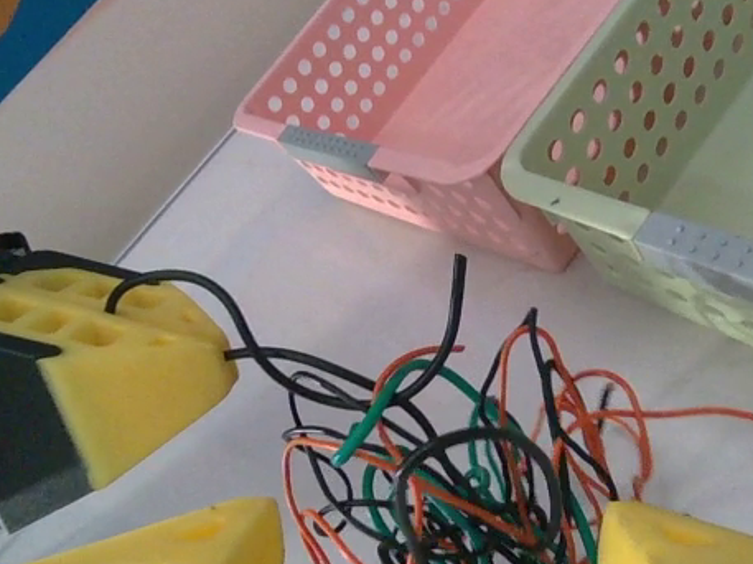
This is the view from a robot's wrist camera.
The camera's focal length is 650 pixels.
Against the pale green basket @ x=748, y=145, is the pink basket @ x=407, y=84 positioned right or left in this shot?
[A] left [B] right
A

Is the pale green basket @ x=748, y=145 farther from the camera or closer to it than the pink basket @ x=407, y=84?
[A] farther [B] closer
B

